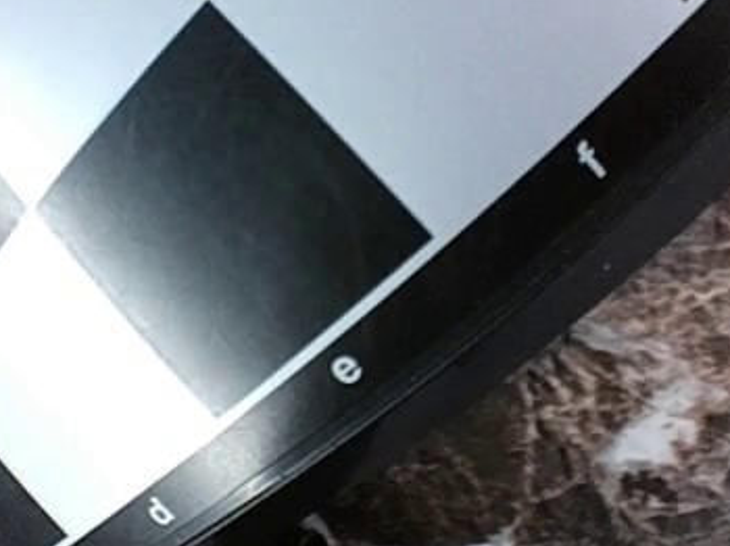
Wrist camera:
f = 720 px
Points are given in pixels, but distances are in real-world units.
Quick check: how far is point (589,28) from point (372,44)?
Best guess: 0.022 m.

Find the distance between point (649,196) and the camera.
The depth is 0.069 m.

What's the length of the vector from point (405,238) to point (505,213)?
Straight line: 0.011 m.

Tell me the distance between the camera and point (372,44).
Looks like 0.070 m.

depth of point (589,28)
I'd say 0.067 m.

Point (474,230) is how far from the camera?
Somewhere near 0.072 m.

How far back from the lens is point (405,238)?
It's 0.073 m away.

Estimate depth: point (180,13).
Depth: 0.073 m.

